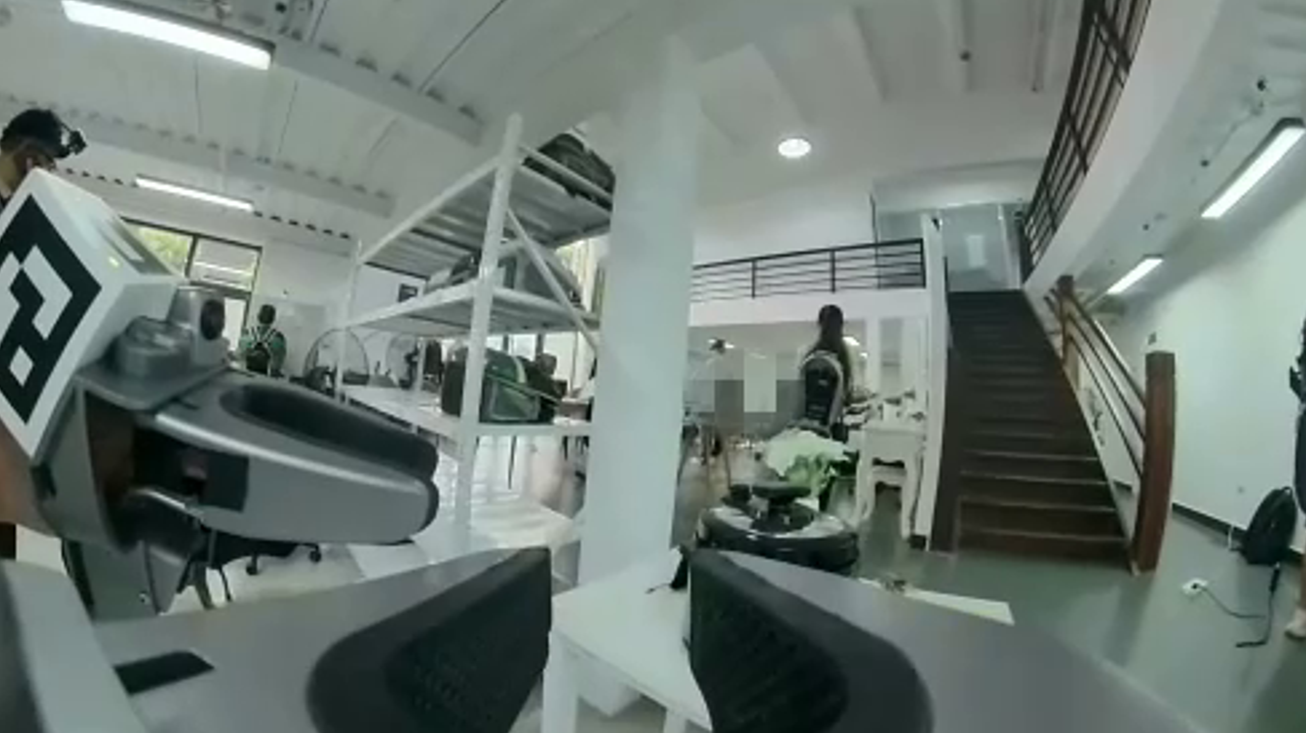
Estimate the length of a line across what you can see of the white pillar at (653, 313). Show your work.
Physical size ≈ 31.2 cm
Edges: (605, 309), (690, 317)
Size in the image = √((690 - 605)² + (317 - 309)²) = 85 px
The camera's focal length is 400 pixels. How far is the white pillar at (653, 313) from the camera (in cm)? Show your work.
Distance = focal length · physical size / size in the image = 400 · 31.2 / 85 = 146.8 cm
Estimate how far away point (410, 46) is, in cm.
180.2
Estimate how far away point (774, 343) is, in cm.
723.2
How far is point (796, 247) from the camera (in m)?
7.186
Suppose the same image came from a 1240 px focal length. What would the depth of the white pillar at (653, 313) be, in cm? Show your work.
Distance = focal length · physical size / size in the image = 1240 · 31.2 / 85 = 455.2 cm
